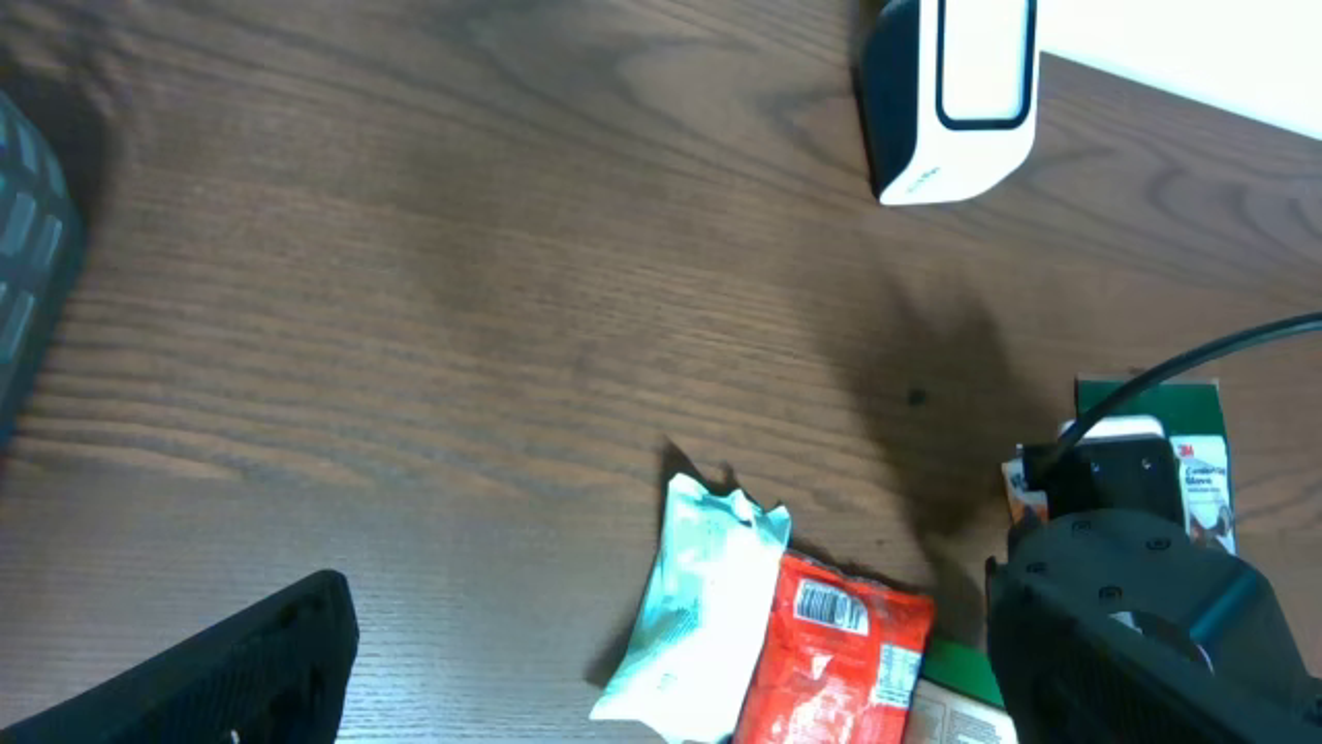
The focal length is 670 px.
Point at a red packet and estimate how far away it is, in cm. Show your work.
Location: (847, 629)
Endpoints: (764, 648), (912, 687)
Size in the image = √((912 - 764)² + (687 - 648)²) = 153 px
Actual size ≈ 8.7 cm
Distance = focal length · actual size / size in the image = 670 · 8.7 / 153 = 38.1 cm
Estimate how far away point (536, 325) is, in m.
0.362
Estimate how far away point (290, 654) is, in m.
0.081
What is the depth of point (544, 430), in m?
0.357
